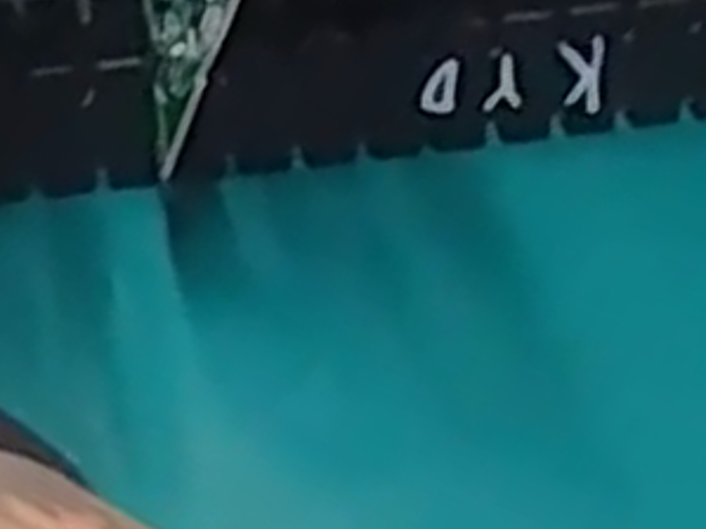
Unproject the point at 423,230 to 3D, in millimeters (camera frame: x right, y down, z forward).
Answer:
(15, -8, 402)

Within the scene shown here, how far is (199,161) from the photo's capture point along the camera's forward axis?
423 millimetres

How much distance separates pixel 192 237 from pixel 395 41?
0.063m

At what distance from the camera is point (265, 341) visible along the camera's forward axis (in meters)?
0.391

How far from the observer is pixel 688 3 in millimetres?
415

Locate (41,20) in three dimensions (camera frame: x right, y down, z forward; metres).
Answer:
(-0.075, -0.058, 0.436)

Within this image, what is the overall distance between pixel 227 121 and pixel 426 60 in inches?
1.86

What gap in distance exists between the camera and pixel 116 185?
418 millimetres

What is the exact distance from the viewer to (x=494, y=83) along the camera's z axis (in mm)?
419

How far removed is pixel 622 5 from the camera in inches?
16.12

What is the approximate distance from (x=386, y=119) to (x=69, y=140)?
7.2cm

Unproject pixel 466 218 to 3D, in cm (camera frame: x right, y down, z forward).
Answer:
(2.5, -1.0, 40.5)

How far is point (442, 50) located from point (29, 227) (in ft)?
0.335

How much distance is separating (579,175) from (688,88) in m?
0.035

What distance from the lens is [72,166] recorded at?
1.370 ft

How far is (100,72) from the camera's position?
15.96 inches

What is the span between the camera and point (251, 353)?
39.1 cm

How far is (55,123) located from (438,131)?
0.288ft
